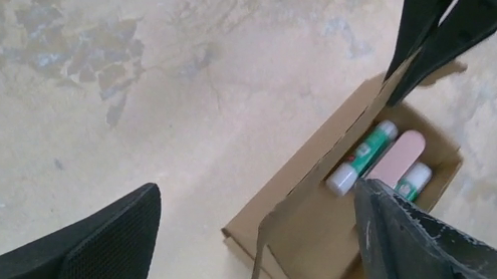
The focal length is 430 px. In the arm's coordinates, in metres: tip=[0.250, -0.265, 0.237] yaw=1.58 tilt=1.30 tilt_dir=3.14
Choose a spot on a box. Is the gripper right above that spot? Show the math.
Box: at (290, 235)
Spot straight below the gripper: (256, 268)
Gap right in the picture ≈ 0.028 m
Gap up in the picture ≈ 0.027 m
Picture right, in the arm's axes = (cos(yaw), sin(yaw)) = (cos(1.58), sin(1.58)) = (-0.009, 1.000)
Picture up, in the arm's axes = (-sin(yaw), cos(yaw)) = (-1.000, -0.009)
Move = gap right * picture right + gap up * picture up = 0.028 * (-0.009, 1.000) + 0.027 * (-1.000, -0.009) = (-0.027, 0.028) m
New position = tip + move = (0.250, -0.265) + (-0.027, 0.028) = (0.223, -0.237) m
Length of the move = sqrt((-0.027)^2 + 0.028^2) = 0.039 m
Lined up (within 0.02 m)? 0.039 >= 0.02, so no
